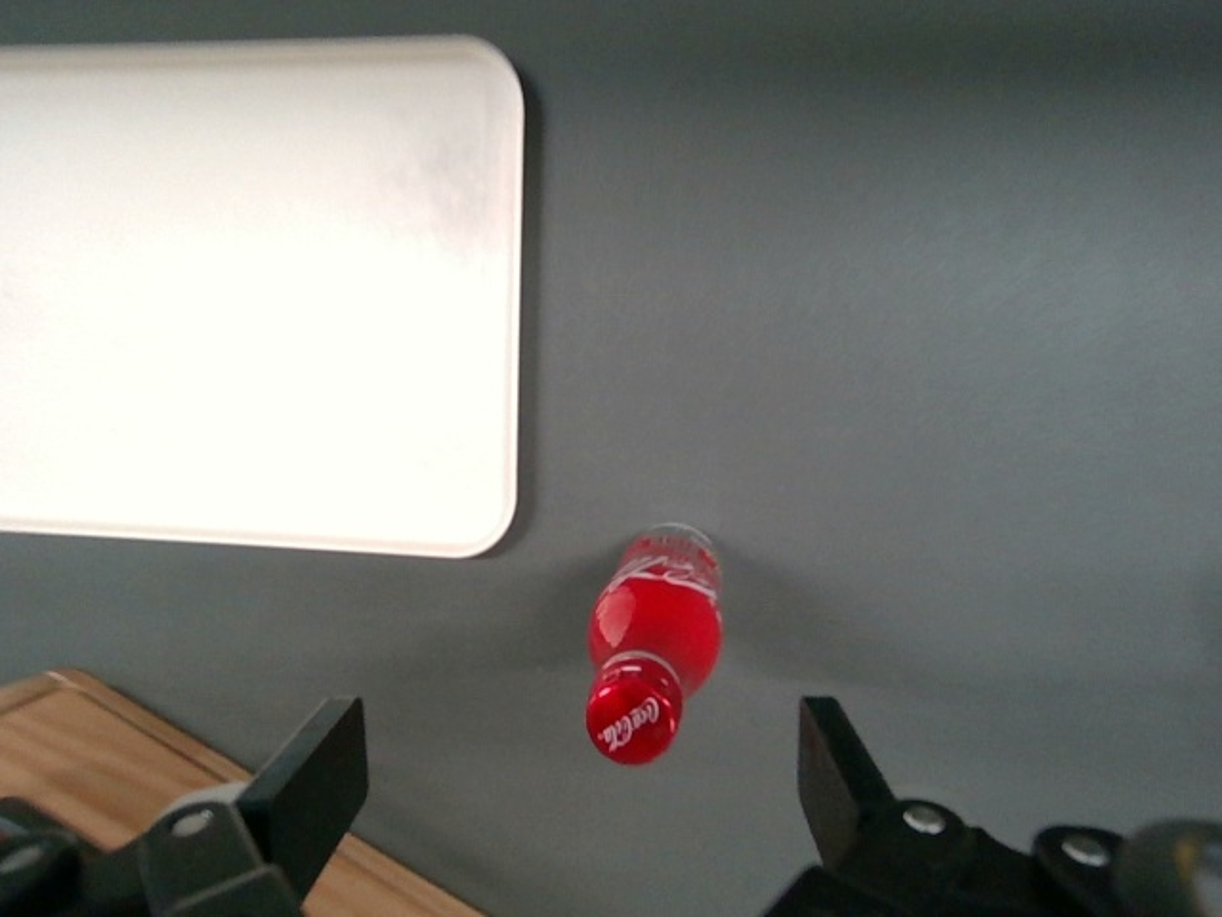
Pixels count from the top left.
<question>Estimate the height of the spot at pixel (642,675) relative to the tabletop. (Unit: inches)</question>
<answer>Its height is 6.9 inches.</answer>
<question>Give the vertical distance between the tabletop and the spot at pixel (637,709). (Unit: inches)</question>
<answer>Its height is 7.2 inches.</answer>
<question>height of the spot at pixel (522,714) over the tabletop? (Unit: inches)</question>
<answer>Its height is 0.0 inches.</answer>
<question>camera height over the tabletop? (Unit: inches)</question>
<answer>It's 15.3 inches up.</answer>
